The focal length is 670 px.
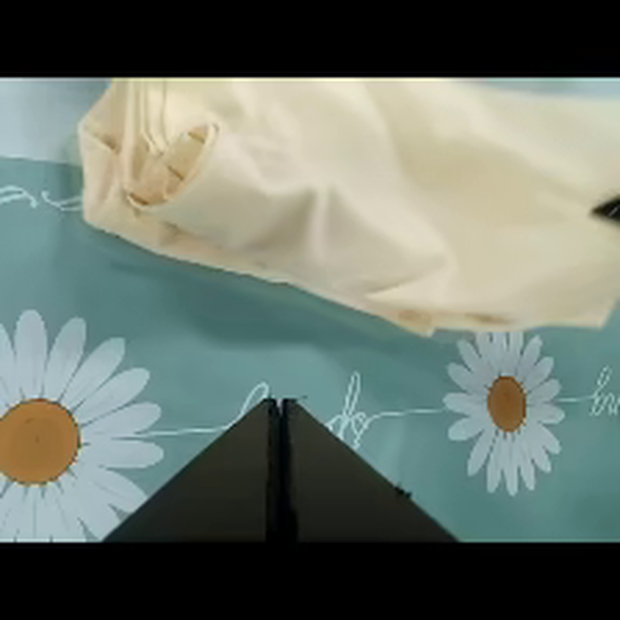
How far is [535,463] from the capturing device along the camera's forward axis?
0.473 metres

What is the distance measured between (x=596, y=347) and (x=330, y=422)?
0.875 ft

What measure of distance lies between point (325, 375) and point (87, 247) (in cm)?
15.2

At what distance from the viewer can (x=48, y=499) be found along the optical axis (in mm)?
301

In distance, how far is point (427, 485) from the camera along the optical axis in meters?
0.418

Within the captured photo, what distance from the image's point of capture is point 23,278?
309 millimetres

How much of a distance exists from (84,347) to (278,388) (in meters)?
0.109

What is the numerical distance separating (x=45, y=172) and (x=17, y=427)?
0.121 meters

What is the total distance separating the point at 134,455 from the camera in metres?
0.324

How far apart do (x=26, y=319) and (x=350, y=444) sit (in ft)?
0.635

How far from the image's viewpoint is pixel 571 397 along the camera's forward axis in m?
0.506

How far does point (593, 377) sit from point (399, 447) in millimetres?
208

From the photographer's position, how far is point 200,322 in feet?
1.158

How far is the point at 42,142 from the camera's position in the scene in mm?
321

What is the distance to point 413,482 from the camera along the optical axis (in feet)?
1.353

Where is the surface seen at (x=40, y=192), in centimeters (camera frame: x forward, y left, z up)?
(31.8, 11.9, 6.1)

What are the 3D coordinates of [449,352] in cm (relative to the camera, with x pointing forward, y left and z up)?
(44.5, -10.8, -2.1)

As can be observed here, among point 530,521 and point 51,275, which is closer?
point 51,275

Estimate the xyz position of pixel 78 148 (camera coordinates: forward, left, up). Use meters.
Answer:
(0.330, 0.104, 0.086)

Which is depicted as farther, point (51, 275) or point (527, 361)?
point (527, 361)
